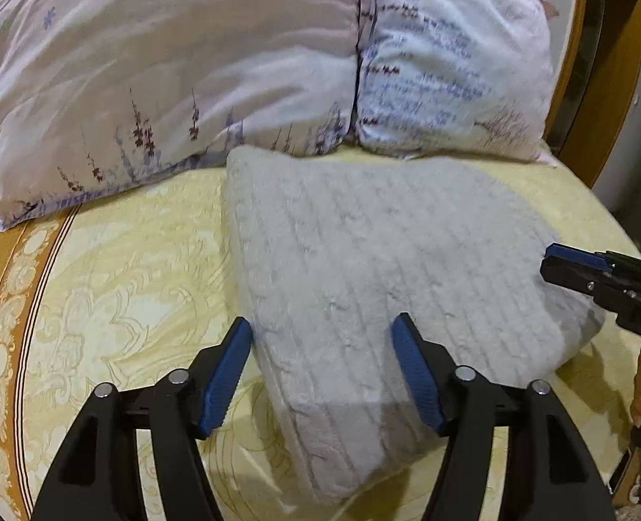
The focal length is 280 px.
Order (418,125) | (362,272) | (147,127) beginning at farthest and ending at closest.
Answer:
(418,125), (147,127), (362,272)

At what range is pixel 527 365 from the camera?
11.1 cm

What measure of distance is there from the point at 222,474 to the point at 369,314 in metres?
0.11

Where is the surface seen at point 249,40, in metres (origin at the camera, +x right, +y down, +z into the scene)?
(-0.067, -0.203, 0.190)

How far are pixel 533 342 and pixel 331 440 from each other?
12.4 cm

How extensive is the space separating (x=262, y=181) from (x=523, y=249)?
0.19 meters

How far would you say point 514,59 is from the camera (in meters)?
0.23

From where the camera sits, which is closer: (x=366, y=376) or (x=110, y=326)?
(x=366, y=376)

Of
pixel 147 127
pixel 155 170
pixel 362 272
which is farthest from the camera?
pixel 155 170

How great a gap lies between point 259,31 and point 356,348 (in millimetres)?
270

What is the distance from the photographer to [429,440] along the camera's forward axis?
0.09 metres

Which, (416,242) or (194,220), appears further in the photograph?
(194,220)

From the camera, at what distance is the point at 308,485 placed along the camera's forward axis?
7.9cm

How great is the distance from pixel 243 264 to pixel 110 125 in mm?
201

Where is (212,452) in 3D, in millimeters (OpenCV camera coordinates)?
(-56, 101, 110)

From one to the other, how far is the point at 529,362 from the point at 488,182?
0.570 ft

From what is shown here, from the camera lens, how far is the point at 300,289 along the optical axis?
0.401 ft

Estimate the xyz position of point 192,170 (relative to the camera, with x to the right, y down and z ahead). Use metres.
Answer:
(-0.135, -0.093, 0.257)

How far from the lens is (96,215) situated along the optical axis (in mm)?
217

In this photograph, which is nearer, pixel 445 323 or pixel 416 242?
pixel 445 323

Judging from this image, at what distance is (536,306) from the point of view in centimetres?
13.5

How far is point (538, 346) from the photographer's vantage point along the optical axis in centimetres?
11.8

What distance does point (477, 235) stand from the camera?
16.0 centimetres
